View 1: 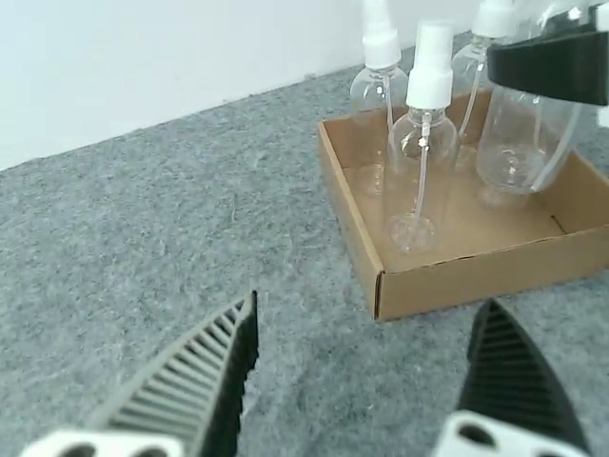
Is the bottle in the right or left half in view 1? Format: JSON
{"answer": "right"}

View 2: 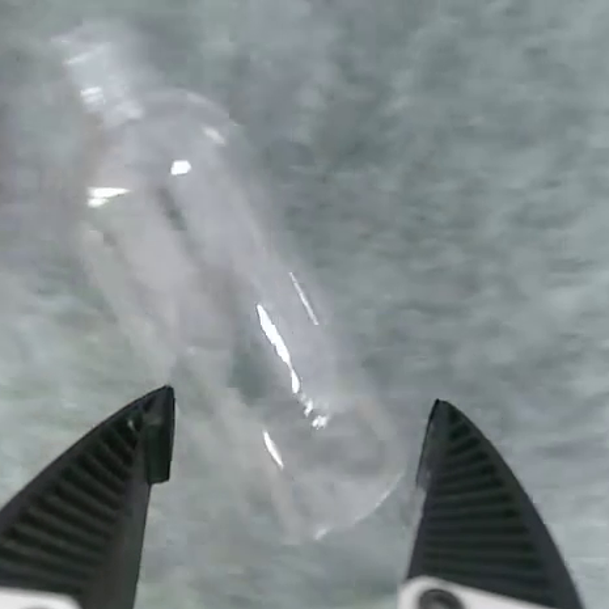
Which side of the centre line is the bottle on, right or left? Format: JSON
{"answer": "left"}

